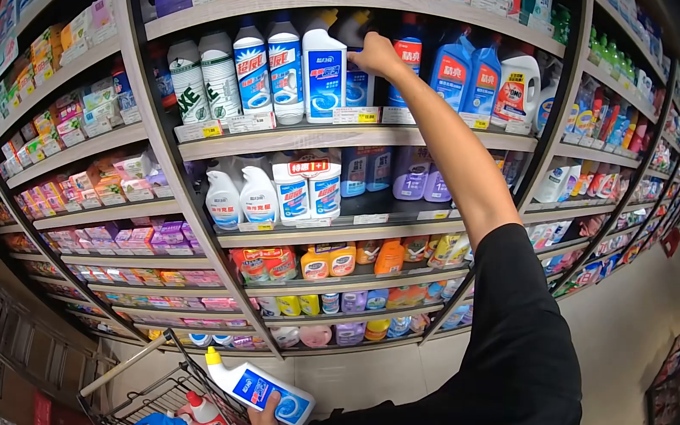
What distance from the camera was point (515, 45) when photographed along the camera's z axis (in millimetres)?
401

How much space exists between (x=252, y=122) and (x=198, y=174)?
24.1 centimetres

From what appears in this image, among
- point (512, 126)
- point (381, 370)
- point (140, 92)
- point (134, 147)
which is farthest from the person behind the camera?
point (381, 370)

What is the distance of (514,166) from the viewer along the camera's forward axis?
789mm

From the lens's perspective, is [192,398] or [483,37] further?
[192,398]

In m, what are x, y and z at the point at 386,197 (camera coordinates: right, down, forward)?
(0.146, -0.048, 0.816)

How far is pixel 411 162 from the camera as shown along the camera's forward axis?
71.0 cm

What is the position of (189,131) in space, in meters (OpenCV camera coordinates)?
(-0.315, -0.172, 0.472)

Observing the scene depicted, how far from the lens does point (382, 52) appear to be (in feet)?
1.233

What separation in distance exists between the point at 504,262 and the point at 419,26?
2.168 ft

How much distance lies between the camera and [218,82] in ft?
1.433

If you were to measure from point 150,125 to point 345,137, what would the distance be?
1.225 feet

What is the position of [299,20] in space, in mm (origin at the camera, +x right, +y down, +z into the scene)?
(-69, -351, 385)

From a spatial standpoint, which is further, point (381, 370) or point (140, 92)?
point (381, 370)

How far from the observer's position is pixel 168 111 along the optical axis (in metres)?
0.443

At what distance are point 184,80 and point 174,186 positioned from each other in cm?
22.3

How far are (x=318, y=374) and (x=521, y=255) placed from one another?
5.007 ft

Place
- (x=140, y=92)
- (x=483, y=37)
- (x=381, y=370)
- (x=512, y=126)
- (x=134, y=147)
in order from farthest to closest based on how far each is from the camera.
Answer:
(x=381, y=370), (x=512, y=126), (x=134, y=147), (x=483, y=37), (x=140, y=92)

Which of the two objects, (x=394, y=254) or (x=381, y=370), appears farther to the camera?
(x=381, y=370)

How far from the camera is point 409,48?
42.7cm

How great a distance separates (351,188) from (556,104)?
2.068 feet

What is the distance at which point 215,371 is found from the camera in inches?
15.12

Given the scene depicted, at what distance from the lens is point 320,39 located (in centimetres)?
39.2
